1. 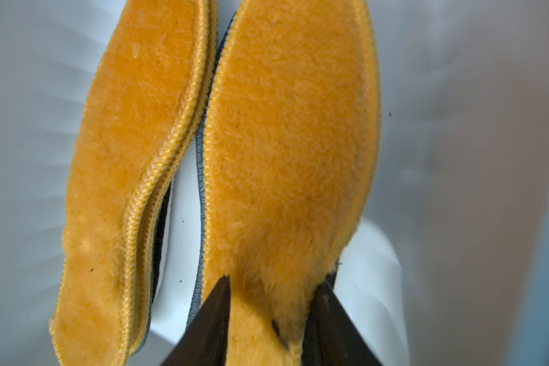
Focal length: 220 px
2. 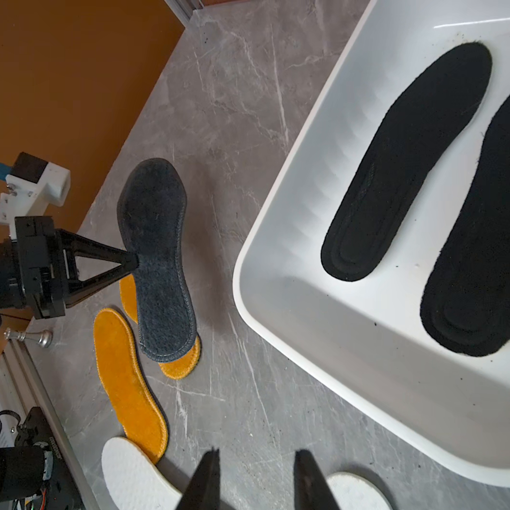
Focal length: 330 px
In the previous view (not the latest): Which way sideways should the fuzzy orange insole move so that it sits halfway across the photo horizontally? Right.
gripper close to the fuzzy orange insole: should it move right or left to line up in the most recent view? Left.
